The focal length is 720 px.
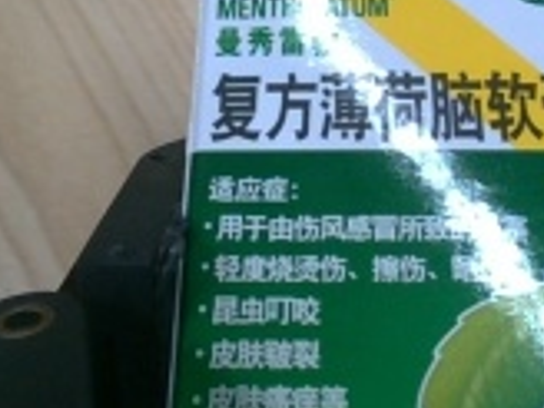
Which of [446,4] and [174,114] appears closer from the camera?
[446,4]

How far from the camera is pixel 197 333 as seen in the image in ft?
0.225

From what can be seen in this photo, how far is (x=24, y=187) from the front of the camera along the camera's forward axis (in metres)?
0.128

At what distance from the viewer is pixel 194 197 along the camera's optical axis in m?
0.074

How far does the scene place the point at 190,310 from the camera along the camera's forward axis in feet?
0.228

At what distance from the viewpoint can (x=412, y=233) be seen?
0.070m

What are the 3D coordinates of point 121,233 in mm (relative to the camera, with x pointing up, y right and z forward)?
(-3, -15, 75)

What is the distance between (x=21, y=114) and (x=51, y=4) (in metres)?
0.024

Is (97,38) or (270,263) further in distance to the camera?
(97,38)

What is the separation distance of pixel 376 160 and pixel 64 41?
8.6 centimetres

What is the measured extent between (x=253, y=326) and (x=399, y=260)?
15 millimetres

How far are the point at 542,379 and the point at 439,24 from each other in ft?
0.126

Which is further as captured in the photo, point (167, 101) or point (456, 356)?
point (167, 101)

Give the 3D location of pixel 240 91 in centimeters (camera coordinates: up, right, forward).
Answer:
(1.2, -0.3, 7.7)

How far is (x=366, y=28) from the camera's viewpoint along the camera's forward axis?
78mm

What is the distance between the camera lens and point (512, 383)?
0.065 metres

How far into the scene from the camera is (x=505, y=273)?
0.224 ft

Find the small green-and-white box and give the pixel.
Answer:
(409, 250)
